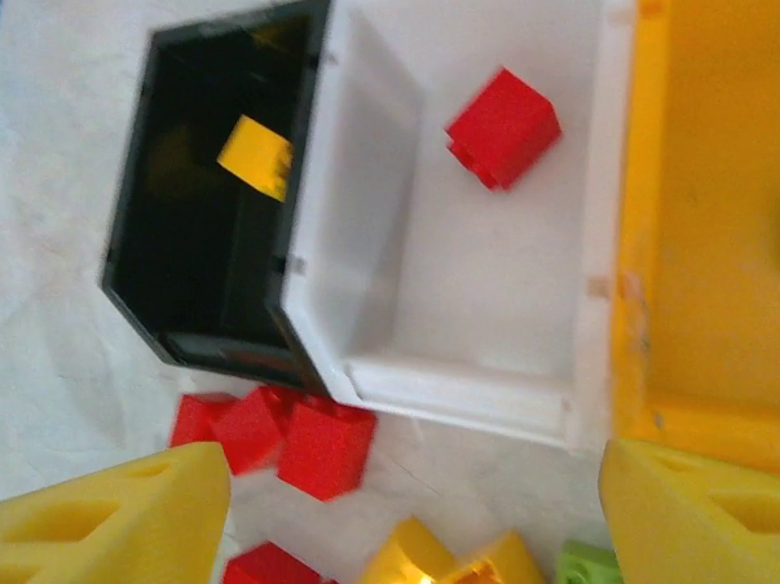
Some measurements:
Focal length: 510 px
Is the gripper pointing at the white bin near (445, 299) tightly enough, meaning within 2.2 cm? no
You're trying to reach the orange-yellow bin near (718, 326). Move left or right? Right, as far as I can tell.
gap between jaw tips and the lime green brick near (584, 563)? 14.4 cm away.
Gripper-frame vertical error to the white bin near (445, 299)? You'd move 5.1 cm down.
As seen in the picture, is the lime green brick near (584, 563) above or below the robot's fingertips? The lime green brick near (584, 563) appears below the robot's fingertips in the picture.
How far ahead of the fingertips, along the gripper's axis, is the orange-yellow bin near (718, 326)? 10.4 cm along the approach axis.
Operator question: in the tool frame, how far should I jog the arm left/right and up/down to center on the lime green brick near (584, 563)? You'd move 6.8 cm right and 11.3 cm down.
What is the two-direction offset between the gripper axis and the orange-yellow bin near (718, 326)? Go 12.3 cm right and 3.4 cm down.
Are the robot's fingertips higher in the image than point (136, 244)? No.
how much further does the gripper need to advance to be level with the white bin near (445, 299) Approximately 15.6 cm.
